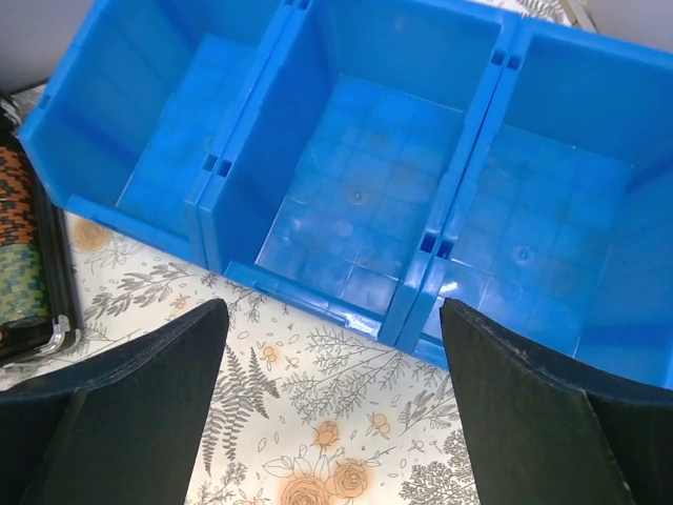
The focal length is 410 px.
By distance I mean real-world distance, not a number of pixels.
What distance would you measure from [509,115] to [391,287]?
0.609ft

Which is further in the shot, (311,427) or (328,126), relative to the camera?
(328,126)

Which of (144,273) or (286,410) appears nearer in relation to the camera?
(286,410)

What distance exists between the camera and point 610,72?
0.944 ft

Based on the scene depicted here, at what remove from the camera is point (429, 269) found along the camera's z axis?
24.7 cm

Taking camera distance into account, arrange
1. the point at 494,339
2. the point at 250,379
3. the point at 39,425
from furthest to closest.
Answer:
the point at 250,379, the point at 494,339, the point at 39,425

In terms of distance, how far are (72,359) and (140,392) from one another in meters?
0.358

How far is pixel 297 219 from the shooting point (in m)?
0.378

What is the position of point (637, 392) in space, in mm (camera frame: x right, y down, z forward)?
(50, 22, 68)

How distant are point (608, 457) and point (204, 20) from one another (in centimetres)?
47.3

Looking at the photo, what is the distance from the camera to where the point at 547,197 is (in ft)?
1.183

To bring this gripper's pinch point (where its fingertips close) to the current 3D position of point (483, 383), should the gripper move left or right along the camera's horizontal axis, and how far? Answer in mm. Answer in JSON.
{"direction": "right", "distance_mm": 40}

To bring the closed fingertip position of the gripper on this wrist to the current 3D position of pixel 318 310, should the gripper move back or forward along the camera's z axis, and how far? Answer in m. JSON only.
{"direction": "forward", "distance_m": 0.160}

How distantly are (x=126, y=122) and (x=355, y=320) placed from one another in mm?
274

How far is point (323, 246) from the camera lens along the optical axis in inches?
14.58

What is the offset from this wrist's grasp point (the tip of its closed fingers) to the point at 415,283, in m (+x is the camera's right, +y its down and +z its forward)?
(0.048, -0.003, 0.098)

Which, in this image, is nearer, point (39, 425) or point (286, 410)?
point (39, 425)

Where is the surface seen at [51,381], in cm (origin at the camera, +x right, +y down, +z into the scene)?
(-5.3, 2.3, 7.6)

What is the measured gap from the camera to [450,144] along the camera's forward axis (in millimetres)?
378

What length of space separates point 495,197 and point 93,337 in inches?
15.20

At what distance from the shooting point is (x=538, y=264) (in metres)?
0.350

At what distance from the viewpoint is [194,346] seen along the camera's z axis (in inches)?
4.56

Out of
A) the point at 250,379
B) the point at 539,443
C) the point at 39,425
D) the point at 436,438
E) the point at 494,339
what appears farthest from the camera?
the point at 250,379

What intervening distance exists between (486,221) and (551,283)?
0.245ft

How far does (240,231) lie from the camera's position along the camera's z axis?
0.320m

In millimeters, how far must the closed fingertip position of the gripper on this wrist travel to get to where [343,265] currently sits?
216

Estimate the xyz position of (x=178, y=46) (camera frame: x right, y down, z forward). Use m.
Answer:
(-0.155, -0.205, 0.400)
